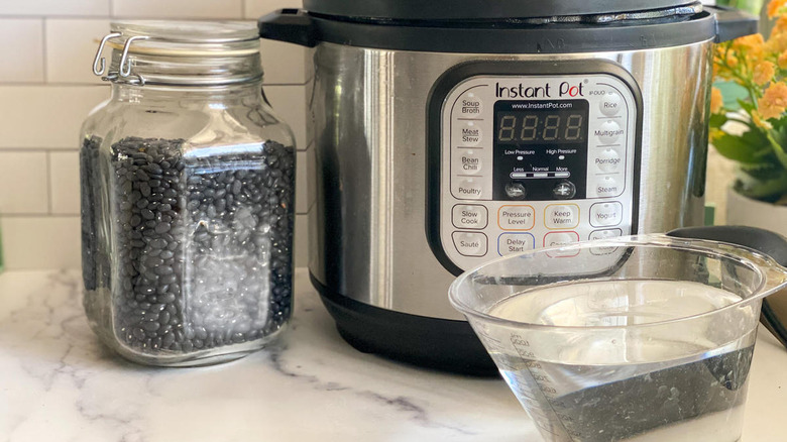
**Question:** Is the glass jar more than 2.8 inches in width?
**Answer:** yes

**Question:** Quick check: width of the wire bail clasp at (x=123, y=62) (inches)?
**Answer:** 1.2

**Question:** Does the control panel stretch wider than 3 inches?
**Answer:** yes

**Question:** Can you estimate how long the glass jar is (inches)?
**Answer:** 8.6

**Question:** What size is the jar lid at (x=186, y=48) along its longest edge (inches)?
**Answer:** 4.1

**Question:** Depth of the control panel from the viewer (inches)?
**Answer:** 33.9

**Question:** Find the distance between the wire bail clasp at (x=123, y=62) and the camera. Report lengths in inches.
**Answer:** 35.2

